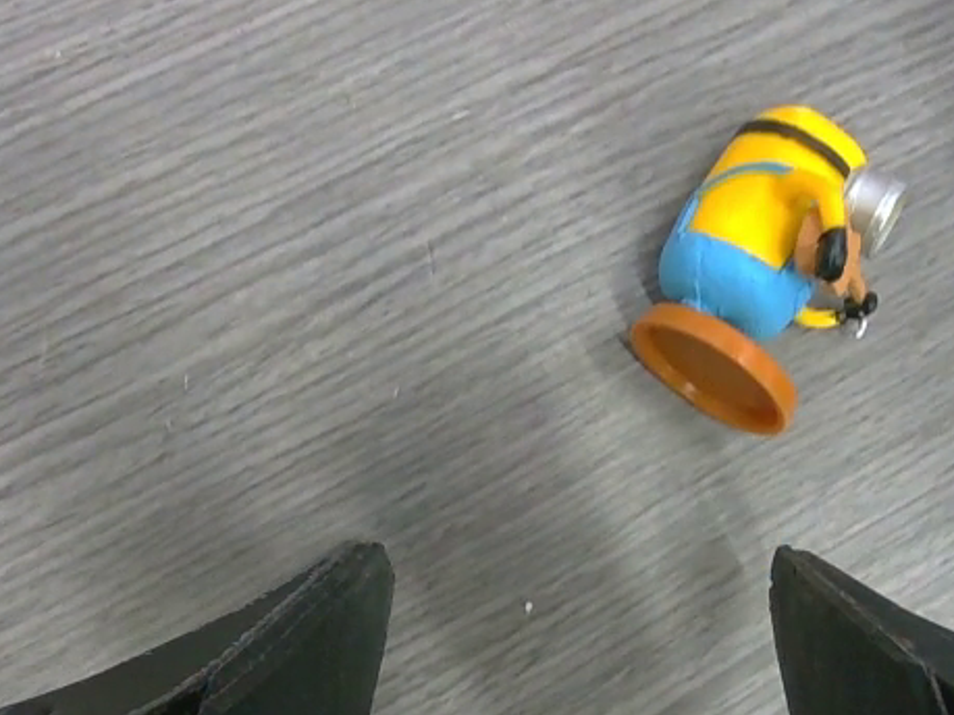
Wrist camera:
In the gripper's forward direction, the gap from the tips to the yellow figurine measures 3.7 cm.
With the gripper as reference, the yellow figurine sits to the right.
